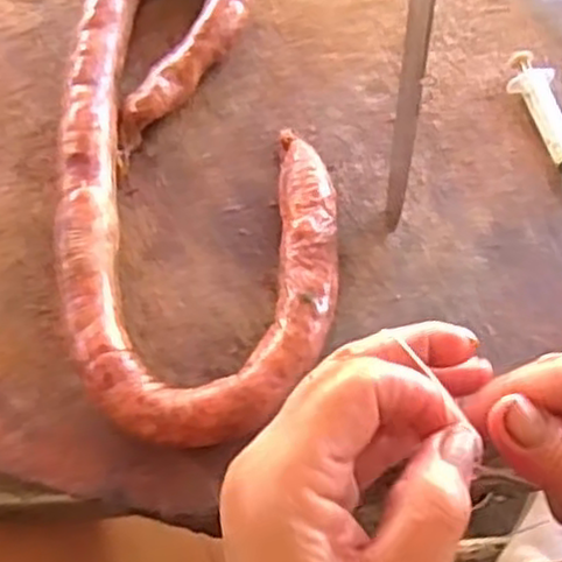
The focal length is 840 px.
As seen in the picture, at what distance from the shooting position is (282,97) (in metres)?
0.45

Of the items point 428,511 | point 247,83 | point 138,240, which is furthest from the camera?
point 247,83

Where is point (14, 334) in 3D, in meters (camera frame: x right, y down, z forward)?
(-0.121, 0.025, 0.395)

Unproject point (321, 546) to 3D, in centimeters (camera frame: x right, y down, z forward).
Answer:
(1.1, 7.2, 22.4)

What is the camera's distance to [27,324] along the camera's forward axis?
397 mm

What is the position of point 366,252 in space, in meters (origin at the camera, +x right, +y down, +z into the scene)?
(0.041, -0.014, 0.397)

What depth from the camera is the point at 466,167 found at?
41.6 cm

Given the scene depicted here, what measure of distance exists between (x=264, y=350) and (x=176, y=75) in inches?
6.20

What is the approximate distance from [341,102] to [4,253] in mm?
184

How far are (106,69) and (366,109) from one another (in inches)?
5.22

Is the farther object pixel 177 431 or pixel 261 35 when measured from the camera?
pixel 261 35

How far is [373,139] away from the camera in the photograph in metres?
0.42

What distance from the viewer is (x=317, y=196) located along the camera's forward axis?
15.87 inches

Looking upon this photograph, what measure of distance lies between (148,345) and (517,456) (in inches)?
7.44

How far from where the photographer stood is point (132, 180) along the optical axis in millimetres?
423

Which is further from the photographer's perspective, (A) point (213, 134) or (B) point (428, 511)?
(A) point (213, 134)

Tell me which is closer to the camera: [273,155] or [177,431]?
[177,431]

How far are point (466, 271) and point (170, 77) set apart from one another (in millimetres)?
178

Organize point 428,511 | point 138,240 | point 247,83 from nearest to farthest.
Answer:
point 428,511 → point 138,240 → point 247,83

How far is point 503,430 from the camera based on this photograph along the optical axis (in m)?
0.25

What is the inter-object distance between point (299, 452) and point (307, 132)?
0.24m

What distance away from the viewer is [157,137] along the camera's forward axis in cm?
43.5

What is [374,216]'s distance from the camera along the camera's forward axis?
1.326ft
